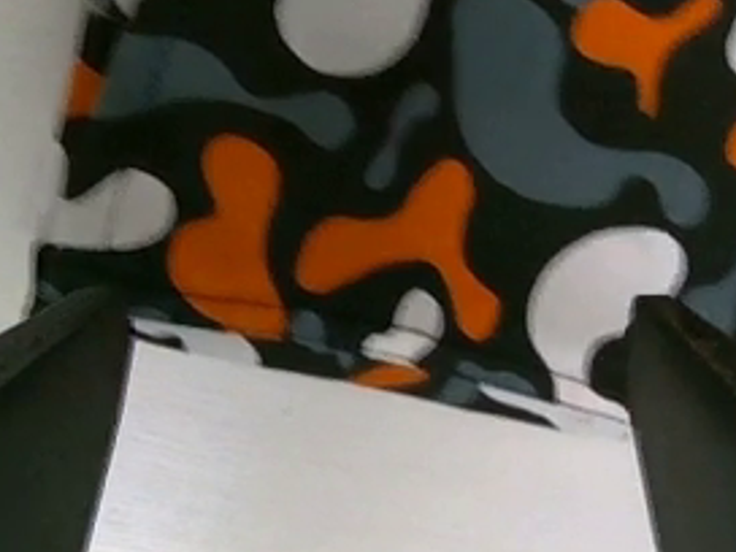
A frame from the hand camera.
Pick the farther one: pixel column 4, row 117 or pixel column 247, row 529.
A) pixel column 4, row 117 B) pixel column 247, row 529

B

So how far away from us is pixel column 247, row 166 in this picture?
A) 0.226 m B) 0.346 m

A

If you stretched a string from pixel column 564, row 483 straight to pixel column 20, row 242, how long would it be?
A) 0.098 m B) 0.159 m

B

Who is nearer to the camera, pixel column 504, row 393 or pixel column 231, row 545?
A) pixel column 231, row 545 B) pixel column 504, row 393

B

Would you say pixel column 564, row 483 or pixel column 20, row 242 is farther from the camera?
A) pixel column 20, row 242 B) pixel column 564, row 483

B

